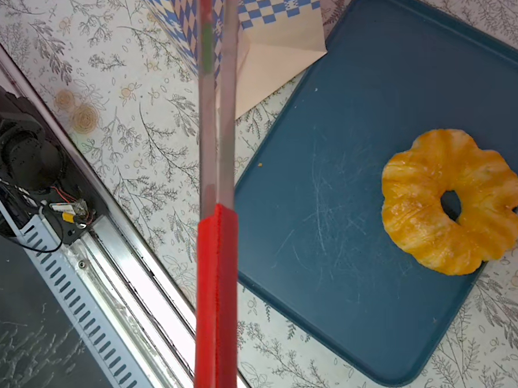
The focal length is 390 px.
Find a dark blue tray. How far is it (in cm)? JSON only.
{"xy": [413, 73], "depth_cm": 47.1}
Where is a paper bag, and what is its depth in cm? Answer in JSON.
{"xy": [285, 44], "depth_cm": 44.9}
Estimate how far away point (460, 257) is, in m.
0.400
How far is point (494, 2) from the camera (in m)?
0.473
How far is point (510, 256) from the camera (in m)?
0.433
